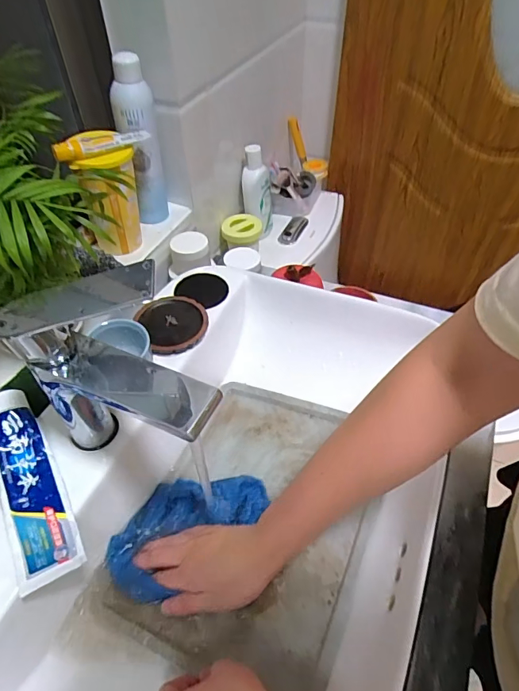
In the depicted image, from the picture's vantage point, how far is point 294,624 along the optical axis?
405 millimetres

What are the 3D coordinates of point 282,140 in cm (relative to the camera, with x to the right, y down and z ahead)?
(6.3, -55.1, 119.1)

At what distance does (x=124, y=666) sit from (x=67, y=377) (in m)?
0.280

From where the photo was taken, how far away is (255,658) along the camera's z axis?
393mm

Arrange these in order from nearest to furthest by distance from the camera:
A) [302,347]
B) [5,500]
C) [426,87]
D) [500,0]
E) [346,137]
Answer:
1. [5,500]
2. [302,347]
3. [500,0]
4. [426,87]
5. [346,137]

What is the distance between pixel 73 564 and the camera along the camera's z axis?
0.371 metres

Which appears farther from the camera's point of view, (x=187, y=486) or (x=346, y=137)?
(x=346, y=137)

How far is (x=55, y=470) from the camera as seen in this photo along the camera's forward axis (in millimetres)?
430

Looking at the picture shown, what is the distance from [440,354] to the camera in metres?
0.317

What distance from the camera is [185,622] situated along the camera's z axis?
0.421 m

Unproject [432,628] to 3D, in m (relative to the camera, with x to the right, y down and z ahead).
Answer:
(0.151, 0.248, 0.387)

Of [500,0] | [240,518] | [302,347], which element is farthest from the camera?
[500,0]

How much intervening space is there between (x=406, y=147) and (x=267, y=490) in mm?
915

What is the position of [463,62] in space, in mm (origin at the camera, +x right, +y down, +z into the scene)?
(439, -607, 951)

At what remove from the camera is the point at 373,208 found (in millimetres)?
1265

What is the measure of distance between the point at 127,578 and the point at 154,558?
0.033 m

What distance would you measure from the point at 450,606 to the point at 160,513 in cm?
29.6

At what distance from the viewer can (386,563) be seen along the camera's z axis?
0.407m

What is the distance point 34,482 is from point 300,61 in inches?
40.84

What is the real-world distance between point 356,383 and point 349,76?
811 millimetres

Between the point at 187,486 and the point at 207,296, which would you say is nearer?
the point at 187,486

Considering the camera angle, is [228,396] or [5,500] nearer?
[5,500]

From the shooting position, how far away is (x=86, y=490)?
1.398 feet
